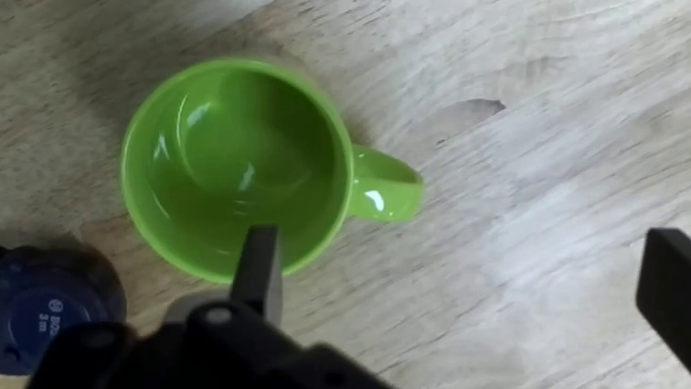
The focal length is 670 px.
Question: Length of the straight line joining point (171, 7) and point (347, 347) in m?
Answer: 0.202

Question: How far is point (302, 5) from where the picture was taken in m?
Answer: 0.322

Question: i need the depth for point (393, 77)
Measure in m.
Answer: 0.336

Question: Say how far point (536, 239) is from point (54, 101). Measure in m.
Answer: 0.259

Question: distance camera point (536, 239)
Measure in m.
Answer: 0.366

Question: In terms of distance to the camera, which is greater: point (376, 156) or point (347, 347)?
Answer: point (347, 347)

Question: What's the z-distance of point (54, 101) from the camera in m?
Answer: 0.325

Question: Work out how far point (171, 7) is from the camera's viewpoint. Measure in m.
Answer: 0.318

